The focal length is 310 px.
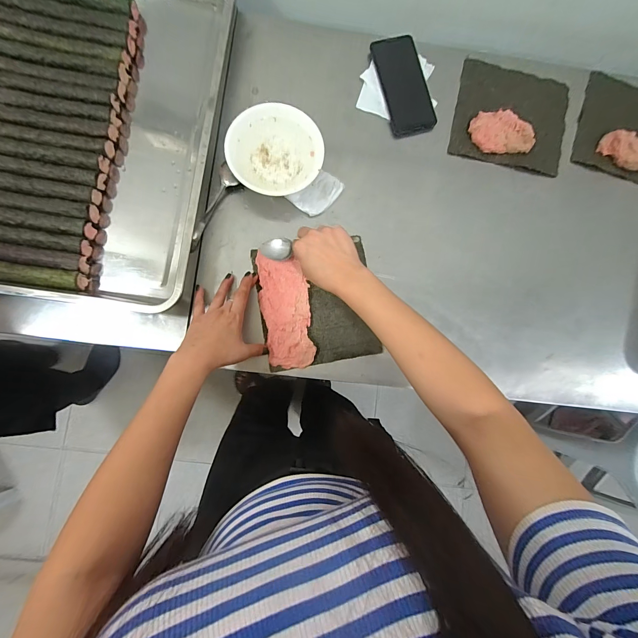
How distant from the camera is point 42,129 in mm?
470

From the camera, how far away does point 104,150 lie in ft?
1.573

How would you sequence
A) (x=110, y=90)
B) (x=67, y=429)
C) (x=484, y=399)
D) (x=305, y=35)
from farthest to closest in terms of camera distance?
(x=67, y=429) > (x=305, y=35) > (x=110, y=90) > (x=484, y=399)

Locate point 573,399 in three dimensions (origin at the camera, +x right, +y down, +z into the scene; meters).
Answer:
(0.415, 0.131, 0.510)

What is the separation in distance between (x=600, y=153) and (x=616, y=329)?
30.9 cm

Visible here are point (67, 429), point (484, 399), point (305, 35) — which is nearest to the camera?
point (484, 399)

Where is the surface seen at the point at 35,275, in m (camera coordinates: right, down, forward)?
(-0.406, -0.062, 0.449)

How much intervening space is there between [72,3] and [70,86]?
0.464ft

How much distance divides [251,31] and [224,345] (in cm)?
54.4

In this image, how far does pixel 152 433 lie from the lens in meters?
0.317

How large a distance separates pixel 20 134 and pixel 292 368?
1.752 feet

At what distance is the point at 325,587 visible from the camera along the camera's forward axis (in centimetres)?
15.2

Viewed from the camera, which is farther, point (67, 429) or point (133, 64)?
point (67, 429)

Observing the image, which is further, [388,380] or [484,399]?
[388,380]

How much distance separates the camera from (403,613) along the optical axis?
0.462 ft

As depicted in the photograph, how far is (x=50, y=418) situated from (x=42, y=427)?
2.3 centimetres

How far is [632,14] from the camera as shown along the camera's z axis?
61.2 centimetres

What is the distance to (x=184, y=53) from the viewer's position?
75.2 centimetres

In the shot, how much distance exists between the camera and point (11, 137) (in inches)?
18.26

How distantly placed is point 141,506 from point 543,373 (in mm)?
575

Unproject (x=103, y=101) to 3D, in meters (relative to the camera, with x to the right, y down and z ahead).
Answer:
(-0.326, -0.329, 0.474)

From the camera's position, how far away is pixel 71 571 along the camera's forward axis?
24.3 centimetres
